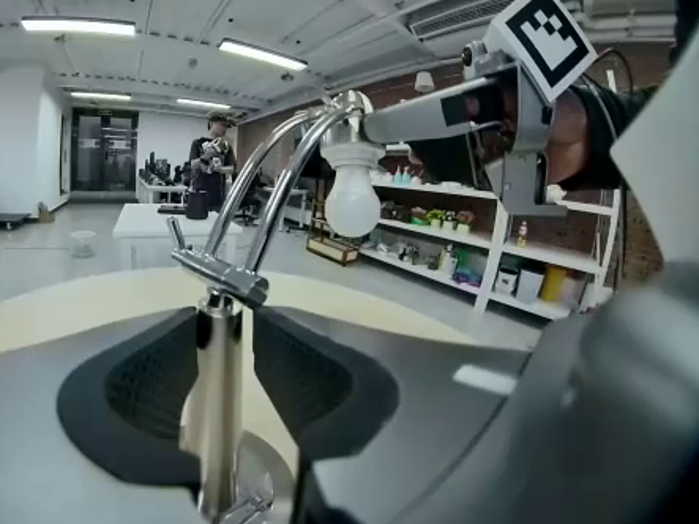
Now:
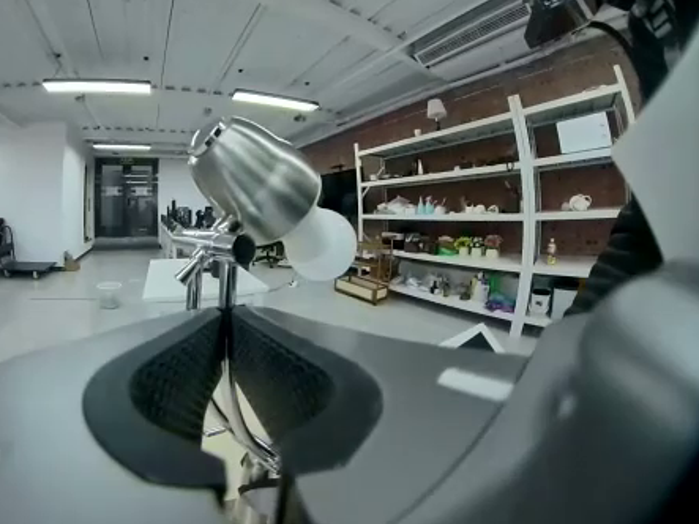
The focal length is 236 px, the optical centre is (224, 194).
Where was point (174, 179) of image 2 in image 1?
[154, 131]
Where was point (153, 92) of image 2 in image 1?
[137, 36]
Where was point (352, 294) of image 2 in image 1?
[323, 254]
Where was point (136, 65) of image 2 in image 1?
[121, 6]
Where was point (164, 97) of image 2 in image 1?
[148, 42]
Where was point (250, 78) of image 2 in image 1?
[239, 29]
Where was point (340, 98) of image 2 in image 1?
[329, 61]
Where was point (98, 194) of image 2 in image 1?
[75, 147]
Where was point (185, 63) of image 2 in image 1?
[173, 8]
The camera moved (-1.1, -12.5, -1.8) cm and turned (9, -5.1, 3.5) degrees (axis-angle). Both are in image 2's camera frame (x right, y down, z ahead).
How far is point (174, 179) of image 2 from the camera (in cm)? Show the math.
Match in image 1: (154, 131)
Lens distortion: small
Without the rotation = (154, 131) rotated by (-9, 5.1, -3.5) degrees = (176, 174)
Parallax in y = 174 - 179 = -5 px, too small to triangulate
Depth ≈ 531.3 cm
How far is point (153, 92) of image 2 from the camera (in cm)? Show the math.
Match in image 1: (137, 36)
Lens distortion: too large to triangulate
Depth ≈ 336.5 cm
